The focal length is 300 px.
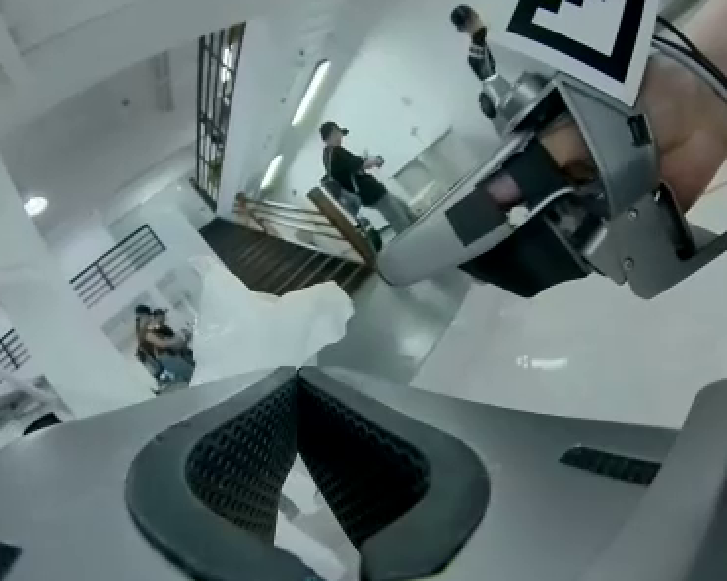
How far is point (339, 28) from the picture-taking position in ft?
8.83

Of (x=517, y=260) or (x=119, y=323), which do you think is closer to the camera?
(x=517, y=260)

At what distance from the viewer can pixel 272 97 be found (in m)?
3.08

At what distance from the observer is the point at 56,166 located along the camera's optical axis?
10.909 ft

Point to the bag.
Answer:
[264,312]

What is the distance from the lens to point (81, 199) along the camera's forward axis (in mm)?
4486

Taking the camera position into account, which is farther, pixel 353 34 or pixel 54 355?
pixel 353 34

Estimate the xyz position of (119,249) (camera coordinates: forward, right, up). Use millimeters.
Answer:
(4994, -5157, 680)

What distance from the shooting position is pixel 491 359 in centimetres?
172.1

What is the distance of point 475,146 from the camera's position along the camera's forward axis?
3110 mm

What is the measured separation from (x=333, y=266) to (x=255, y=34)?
289.5 centimetres

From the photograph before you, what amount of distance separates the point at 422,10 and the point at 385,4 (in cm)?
42.8

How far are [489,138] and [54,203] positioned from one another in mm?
7717

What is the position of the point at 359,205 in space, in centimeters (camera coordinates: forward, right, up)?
(248.5, -1.8, 71.3)

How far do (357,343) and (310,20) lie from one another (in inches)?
126.28

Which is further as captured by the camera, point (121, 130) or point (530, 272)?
point (121, 130)

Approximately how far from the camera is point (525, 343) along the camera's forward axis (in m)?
1.64

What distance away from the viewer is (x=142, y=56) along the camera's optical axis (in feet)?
3.23
